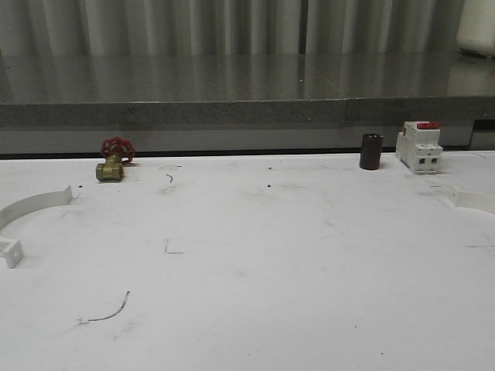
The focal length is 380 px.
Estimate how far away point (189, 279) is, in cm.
36.4
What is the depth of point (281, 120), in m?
0.628
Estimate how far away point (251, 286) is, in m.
0.355
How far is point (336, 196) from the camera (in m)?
0.514
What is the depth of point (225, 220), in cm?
46.6
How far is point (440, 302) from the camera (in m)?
0.333
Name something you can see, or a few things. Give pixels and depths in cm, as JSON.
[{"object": "white container on counter", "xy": [476, 32], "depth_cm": 101.4}, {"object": "grey stone counter", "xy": [50, 90], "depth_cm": 132.6}, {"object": "dark brown cylindrical capacitor", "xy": [371, 144], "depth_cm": 57.5}, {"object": "brass valve red handwheel", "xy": [118, 151], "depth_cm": 60.0}]
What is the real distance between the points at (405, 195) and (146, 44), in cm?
103.2
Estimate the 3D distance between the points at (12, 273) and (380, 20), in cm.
121.9
